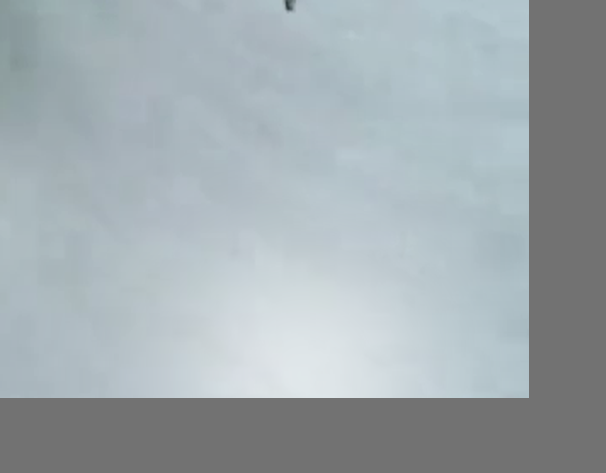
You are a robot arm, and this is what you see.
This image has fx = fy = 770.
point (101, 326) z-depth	251 millimeters
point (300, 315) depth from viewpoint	263 millimeters
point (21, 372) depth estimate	251 millimeters
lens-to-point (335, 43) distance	247 millimeters
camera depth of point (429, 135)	260 millimeters
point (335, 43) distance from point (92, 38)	77 millimeters
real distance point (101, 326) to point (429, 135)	124 millimeters
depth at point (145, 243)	248 millimeters
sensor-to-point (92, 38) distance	234 millimeters
